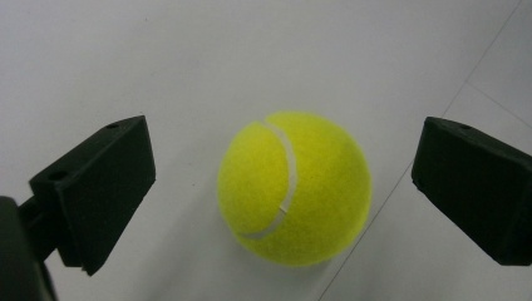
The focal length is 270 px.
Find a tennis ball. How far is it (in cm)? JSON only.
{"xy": [294, 181], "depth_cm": 9.1}
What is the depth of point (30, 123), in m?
0.154
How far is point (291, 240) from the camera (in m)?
0.093
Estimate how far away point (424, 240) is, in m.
0.153
